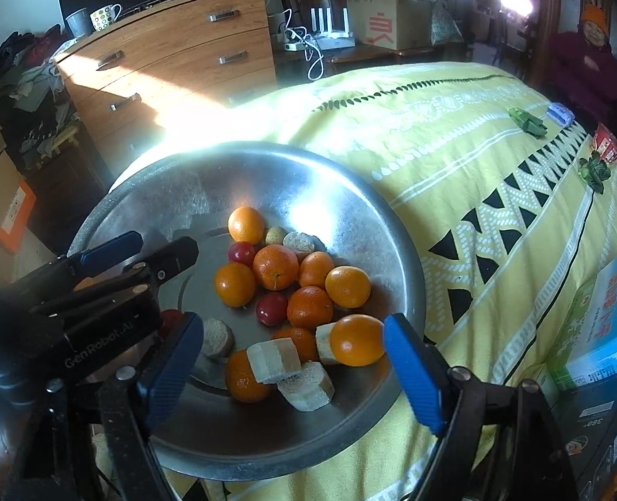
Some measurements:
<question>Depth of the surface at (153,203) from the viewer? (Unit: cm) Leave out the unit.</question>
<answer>22.7</answer>
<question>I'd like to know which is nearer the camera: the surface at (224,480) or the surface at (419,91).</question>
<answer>surface at (224,480)</answer>
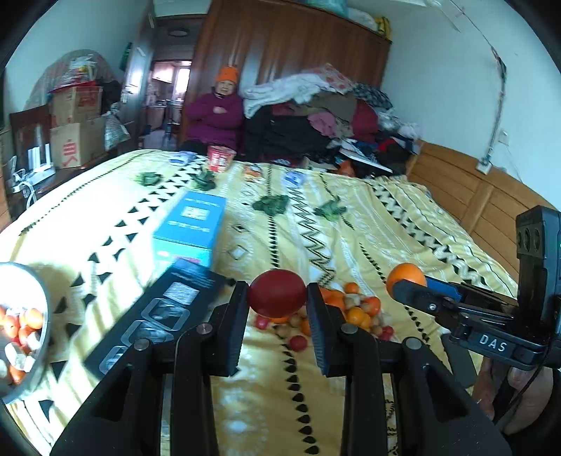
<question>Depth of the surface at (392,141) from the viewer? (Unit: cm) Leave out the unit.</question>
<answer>130.9</answer>
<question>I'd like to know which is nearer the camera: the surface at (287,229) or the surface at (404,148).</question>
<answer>surface at (287,229)</answer>
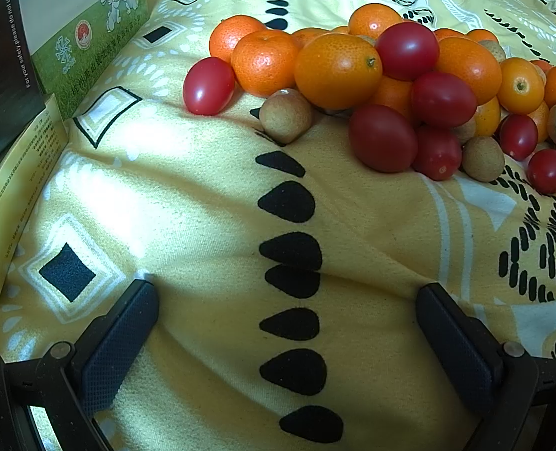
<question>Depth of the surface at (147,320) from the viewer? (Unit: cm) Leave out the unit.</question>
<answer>8.3</answer>
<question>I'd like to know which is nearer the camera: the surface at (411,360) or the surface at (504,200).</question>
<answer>surface at (411,360)</answer>
